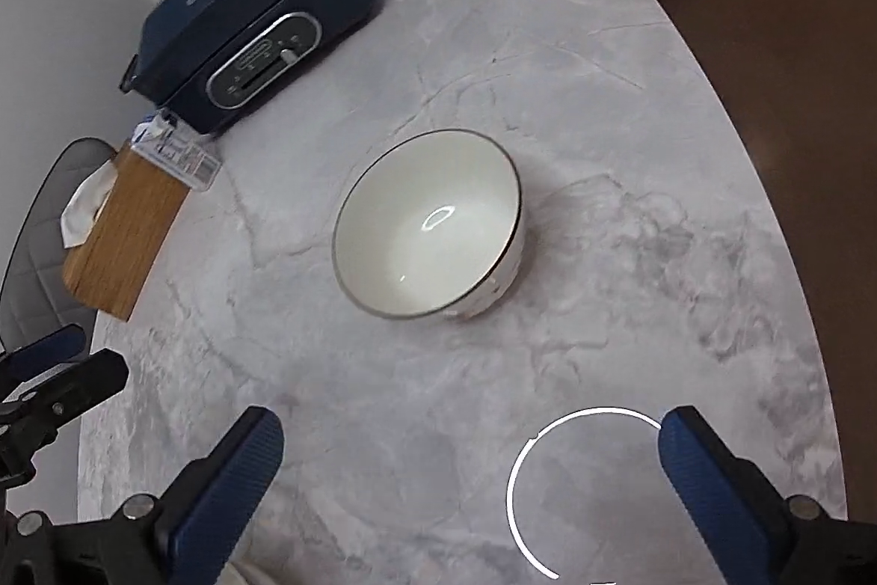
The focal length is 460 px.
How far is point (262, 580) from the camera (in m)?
0.240
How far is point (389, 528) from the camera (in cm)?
24.8
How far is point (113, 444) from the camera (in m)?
0.392
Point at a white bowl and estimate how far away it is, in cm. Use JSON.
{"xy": [431, 227], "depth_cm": 32.6}
